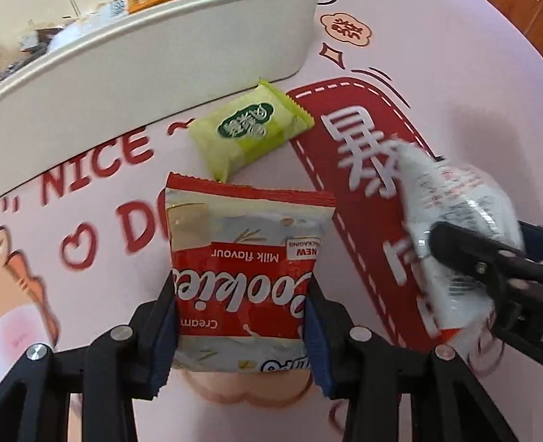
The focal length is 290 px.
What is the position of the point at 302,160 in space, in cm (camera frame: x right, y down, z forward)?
(1.9, -3.7, 17.8)

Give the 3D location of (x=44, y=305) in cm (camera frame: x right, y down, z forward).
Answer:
(-13.9, 5.6, 13.8)

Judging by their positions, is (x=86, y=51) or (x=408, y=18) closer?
(x=86, y=51)

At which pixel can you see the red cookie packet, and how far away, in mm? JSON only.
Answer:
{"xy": [248, 262], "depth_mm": 103}

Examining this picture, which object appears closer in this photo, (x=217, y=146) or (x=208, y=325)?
(x=208, y=325)

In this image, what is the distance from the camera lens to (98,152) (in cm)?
17.4

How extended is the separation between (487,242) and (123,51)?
0.629 feet

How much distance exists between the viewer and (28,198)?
0.524 feet

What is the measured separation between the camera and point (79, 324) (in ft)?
0.45

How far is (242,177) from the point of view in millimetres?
172

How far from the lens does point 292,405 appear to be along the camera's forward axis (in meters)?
0.13

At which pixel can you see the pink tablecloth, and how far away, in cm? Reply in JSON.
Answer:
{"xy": [452, 47], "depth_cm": 23.9}

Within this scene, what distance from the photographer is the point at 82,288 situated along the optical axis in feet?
0.47

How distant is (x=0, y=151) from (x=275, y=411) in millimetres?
223

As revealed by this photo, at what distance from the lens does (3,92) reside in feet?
0.29

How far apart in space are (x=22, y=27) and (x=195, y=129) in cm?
30.1

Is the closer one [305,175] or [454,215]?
[454,215]

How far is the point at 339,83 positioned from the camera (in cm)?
20.2

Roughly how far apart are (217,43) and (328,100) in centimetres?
9.1
